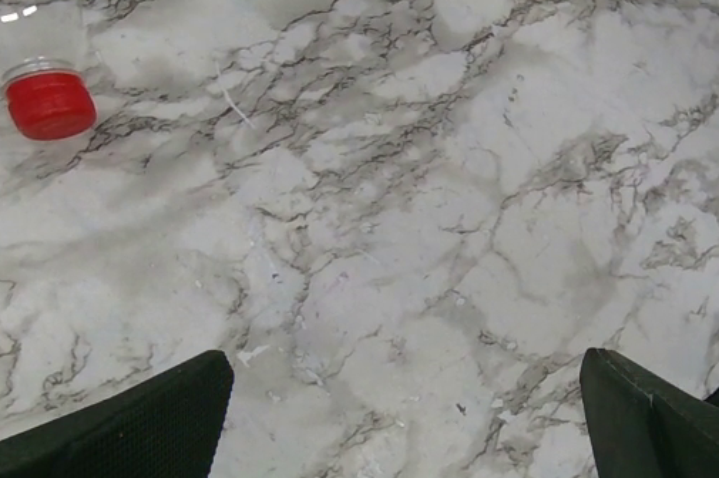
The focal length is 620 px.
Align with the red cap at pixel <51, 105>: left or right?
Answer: Left.
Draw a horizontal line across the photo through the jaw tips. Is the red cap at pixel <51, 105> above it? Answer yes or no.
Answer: Yes.
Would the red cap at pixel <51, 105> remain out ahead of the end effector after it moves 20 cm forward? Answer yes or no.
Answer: No.
